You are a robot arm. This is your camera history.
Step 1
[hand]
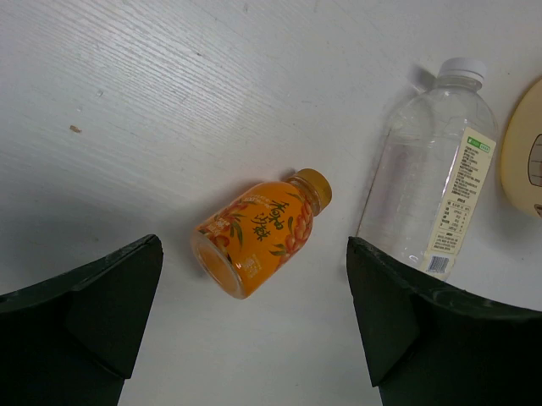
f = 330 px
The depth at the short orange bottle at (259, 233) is 23 centimeters.
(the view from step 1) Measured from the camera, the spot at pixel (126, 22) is 22 centimeters away.
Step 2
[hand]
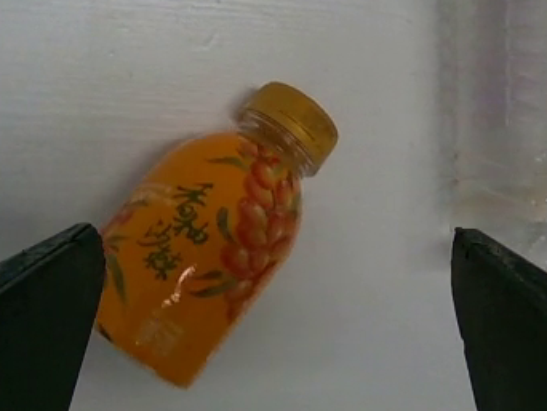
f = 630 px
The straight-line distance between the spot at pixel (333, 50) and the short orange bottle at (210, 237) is 11 centimeters.
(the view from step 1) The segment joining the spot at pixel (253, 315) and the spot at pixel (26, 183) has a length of 22 centimeters.
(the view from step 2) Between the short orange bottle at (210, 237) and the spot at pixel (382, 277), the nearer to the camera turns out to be the short orange bottle at (210, 237).
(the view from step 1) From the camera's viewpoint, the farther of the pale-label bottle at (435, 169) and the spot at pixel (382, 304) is the pale-label bottle at (435, 169).
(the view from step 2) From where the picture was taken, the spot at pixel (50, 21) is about 25 centimeters away.
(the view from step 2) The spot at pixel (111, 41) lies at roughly 25 centimeters from the camera.
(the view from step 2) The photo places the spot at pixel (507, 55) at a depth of 25 centimeters.
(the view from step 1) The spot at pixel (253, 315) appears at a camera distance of 32 centimeters.
